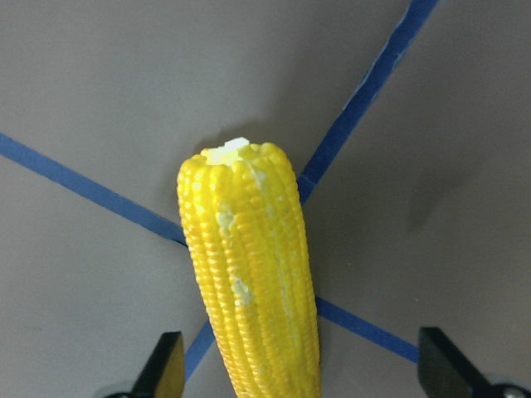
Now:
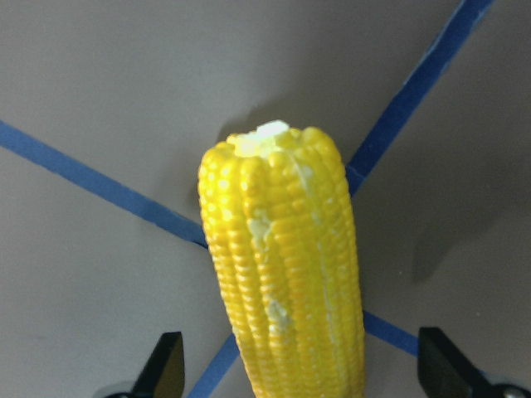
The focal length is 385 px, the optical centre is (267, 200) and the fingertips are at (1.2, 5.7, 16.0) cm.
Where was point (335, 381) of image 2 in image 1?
[291, 349]
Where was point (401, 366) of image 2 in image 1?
[356, 347]
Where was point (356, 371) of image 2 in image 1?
[309, 342]
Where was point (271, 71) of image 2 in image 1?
[236, 99]
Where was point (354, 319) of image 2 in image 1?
[306, 298]
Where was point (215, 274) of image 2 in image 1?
[191, 262]
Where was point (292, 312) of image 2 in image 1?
[253, 289]
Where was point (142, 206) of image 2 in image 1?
[129, 210]
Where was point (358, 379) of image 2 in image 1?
[312, 350]
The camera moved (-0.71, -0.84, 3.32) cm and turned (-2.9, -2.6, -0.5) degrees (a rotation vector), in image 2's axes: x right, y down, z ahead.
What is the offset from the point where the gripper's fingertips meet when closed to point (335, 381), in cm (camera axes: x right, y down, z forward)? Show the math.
In image 1: (291, 349)
Lens distortion: small
With the camera's turn undone = (291, 349) rotated by (2.9, 2.6, 0.5) degrees = (307, 328)
Parallax in y = 328 − 381 = -53 px
Pixels from centre = 328 − 200 = 128 px
Depth = (focal length × move down − pixels from centre × move ahead) ÷ parallax = (385 × (-0.84) − 128 × 3.32) ÷ (-53) = (-323.4 − 424.96) ÷ (-53) = -748.36 ÷ (-53) = 14.1 cm
Right of the camera = (x − centre x) × depth ÷ focal length = (335 − 267) × 14.1 ÷ 385 = 2.5 cm
Down from the camera = (y − centre y) × depth ÷ focal length = (381 − 200) × 14.1 ÷ 385 = 6.6 cm
From the fingertips = (right, down, depth) − fingertips = (2.5, 6.6, 14.1) − (1.2, 5.7, 16.0) = (1.3, 0.9, -1.9) cm
Between the fingers? yes
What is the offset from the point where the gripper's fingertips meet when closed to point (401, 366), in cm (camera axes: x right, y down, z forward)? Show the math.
In image 1: (356, 347)
Lens distortion: small
With the camera's turn undone = (356, 347) rotated by (2.9, 2.6, 0.5) degrees = (372, 327)
Parallax in y = 327 − 366 = -39 px
Pixels from centre = 327 − 200 = 127 px
Depth = (focal length × move down − pixels from centre × move ahead) ÷ parallax = (385 × (-0.84) − 127 × 3.32) ÷ (-39) = (-323.4 − 421.64) ÷ (-39) = -745.04 ÷ (-39) = 19.1 cm
Right of the camera = (x − centre x) × depth ÷ focal length = (401 − 267) × 19.1 ÷ 385 = 6.6 cm
Down from the camera = (y − centre y) × depth ÷ focal length = (366 − 200) × 19.1 ÷ 385 = 8.2 cm
From the fingertips = (right, down, depth) − fingertips = (6.6, 8.2, 19.1) − (1.2, 5.7, 16.0) = (5.4, 2.5, 3.1) cm
Between the fingers? no
